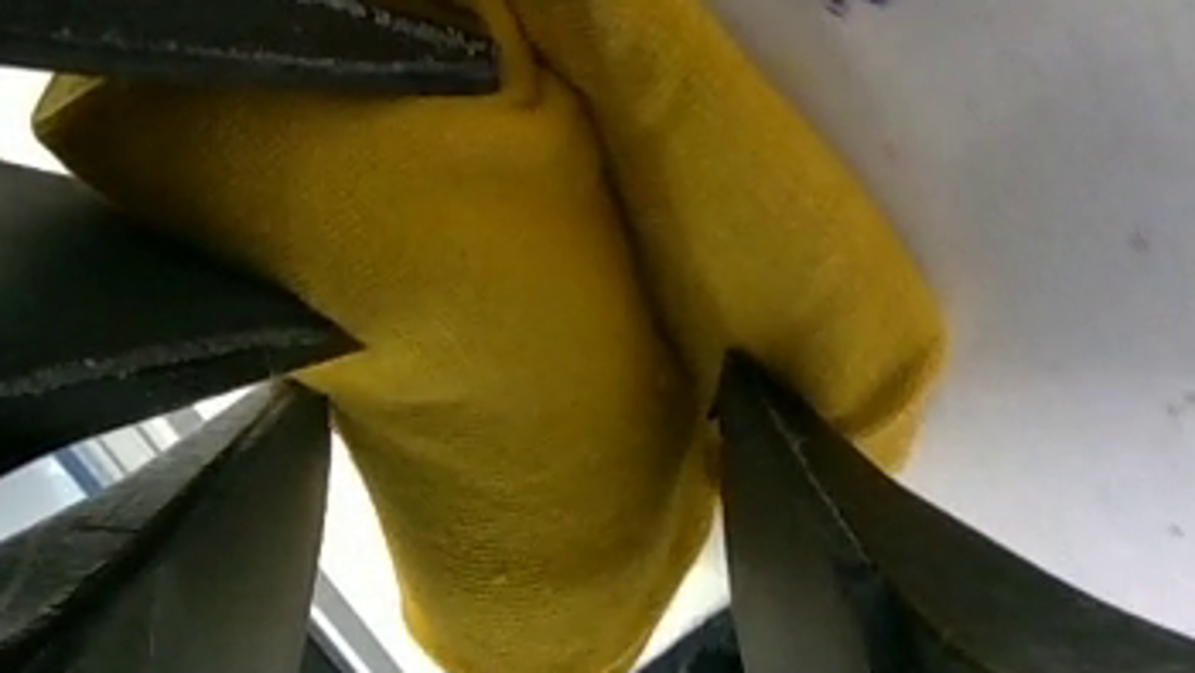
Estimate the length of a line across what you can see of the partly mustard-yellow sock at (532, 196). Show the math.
Physical size ≈ 5.0 cm
Edges: (306, 380), (728, 39)
Apparent size = sqrt((728 - 306)^2 + (380 - 39)^2) = 543 px
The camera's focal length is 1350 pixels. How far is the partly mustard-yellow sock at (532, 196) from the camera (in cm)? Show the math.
Depth = focal length * physical size / apparent size = 1350 * 5.0 / 543 = 12.4 cm
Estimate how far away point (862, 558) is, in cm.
8.9
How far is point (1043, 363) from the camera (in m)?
0.122
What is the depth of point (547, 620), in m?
0.140
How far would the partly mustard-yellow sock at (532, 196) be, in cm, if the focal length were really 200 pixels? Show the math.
Depth = focal length * physical size / apparent size = 200 * 5.0 / 543 = 1.8 cm
